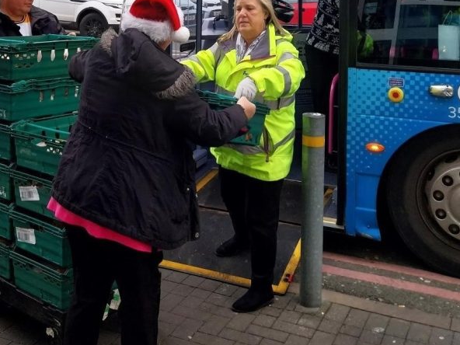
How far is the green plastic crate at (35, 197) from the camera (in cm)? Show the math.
Endpoints: (12, 170), (52, 218)
Physical size ~ 33.2 cm
Size in pixels = sqrt((52 - 12)**2 + (218 - 170)**2) = 62 px
Focal length ~ 750 px
Distance from the camera = focal length * physical size / size in pixels = 750 * 33.2 / 62 = 401.6 cm
